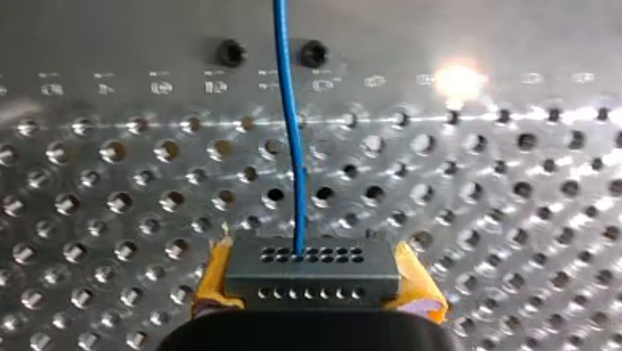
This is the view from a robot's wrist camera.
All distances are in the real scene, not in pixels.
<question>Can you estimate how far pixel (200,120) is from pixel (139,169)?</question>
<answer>about 31 millimeters</answer>
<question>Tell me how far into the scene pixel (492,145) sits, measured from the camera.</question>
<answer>about 192 millimeters</answer>
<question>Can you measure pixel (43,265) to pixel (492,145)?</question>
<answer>about 185 millimeters</answer>
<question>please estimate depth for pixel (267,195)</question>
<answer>about 192 millimeters</answer>
